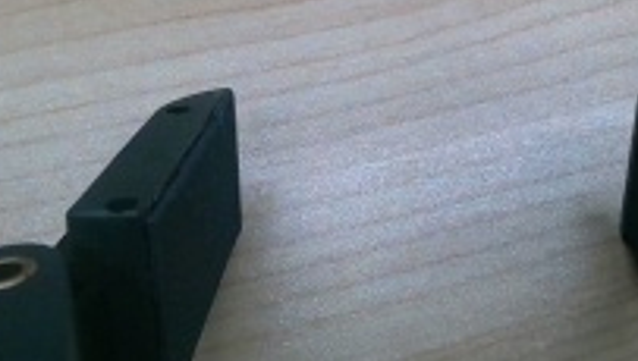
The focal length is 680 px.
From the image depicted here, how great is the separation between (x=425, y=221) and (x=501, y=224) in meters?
0.012

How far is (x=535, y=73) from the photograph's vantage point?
0.387 feet

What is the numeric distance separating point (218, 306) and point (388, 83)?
0.153 feet

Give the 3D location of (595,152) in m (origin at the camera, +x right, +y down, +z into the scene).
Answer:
(0.047, -0.005, 0.112)

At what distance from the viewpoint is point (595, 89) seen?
0.116 metres

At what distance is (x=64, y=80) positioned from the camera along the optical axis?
12.3 centimetres

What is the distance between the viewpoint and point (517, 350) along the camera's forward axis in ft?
0.330

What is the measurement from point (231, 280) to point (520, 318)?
44mm

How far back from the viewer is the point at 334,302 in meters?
0.105

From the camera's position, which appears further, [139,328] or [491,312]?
[491,312]

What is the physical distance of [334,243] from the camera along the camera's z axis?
10.8cm

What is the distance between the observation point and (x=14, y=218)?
4.44 inches

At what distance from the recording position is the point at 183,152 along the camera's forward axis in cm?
7.7

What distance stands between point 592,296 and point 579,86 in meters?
0.037

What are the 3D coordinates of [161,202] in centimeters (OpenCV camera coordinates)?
(-1.5, 0.2, 7.0)

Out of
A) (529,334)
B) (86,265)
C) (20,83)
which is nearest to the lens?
(86,265)

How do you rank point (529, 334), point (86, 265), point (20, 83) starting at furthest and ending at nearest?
1. point (20, 83)
2. point (529, 334)
3. point (86, 265)

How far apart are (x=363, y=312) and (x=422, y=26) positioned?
0.174 feet

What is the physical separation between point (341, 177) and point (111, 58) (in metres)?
0.048

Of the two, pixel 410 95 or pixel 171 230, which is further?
pixel 410 95

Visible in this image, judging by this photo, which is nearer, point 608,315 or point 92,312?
point 92,312

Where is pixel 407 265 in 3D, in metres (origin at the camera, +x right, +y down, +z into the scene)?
(0.014, 0.013, 0.106)

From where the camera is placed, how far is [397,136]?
115mm
